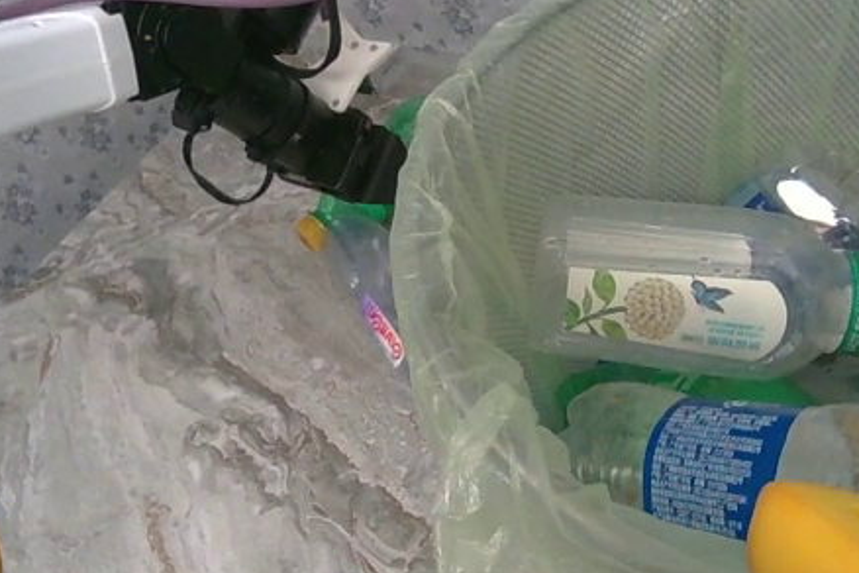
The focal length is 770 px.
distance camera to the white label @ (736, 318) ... 28 cm
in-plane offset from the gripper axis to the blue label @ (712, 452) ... right: 10 cm, down: 9 cm
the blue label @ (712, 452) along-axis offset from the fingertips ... 11 cm
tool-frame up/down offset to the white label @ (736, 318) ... down: 7 cm
